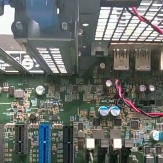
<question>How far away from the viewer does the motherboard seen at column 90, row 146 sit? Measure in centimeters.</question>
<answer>Its depth is about 19.9 centimeters.</answer>
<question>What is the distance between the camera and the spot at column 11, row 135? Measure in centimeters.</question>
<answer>That's 22.0 centimeters.</answer>
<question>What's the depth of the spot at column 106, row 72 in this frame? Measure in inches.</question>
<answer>8.9 inches or so.</answer>
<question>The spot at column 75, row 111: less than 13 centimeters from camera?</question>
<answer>no</answer>
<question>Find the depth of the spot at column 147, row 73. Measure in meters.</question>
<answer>The depth is 0.225 meters.</answer>
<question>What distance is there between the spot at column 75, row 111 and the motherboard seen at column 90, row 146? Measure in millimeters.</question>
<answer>The distance is about 37 millimeters.</answer>
